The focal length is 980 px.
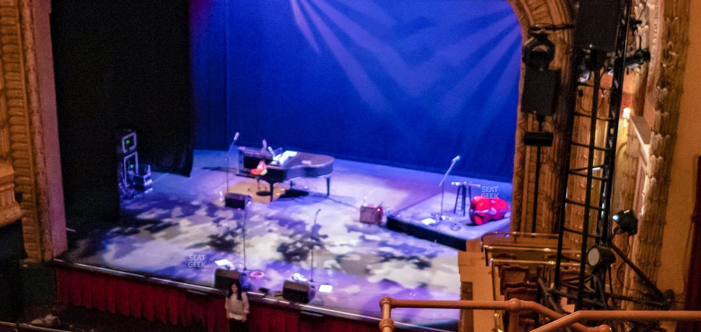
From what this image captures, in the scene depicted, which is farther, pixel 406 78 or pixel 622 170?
pixel 406 78

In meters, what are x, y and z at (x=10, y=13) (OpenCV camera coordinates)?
(-4.49, -2.01, 12.95)

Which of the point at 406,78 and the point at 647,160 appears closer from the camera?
the point at 647,160

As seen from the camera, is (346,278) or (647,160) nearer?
(647,160)

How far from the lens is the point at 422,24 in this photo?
1585 cm

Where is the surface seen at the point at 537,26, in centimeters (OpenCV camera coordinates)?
(196, -146, 1039)

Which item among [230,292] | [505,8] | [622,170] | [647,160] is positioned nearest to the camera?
[647,160]

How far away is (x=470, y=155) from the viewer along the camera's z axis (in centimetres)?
1612

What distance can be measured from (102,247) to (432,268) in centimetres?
470

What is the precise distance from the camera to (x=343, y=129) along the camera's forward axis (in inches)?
671

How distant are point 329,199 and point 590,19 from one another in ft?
28.5

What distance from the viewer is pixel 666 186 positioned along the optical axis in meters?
7.59

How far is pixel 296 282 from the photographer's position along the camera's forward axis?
11.5 m

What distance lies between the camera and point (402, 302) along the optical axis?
15.3ft

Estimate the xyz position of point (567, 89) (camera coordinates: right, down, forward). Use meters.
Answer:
(2.32, -0.82, 10.56)

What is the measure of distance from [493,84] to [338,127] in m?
2.92

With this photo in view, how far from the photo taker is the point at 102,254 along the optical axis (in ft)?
44.3

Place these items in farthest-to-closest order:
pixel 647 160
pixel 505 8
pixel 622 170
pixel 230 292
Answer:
pixel 505 8 > pixel 230 292 > pixel 622 170 > pixel 647 160

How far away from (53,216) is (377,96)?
5.80m

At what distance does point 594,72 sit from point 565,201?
1.18 m

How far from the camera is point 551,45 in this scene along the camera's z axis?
8.80 m

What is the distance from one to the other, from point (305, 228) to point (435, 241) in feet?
6.13

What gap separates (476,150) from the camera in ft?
52.6
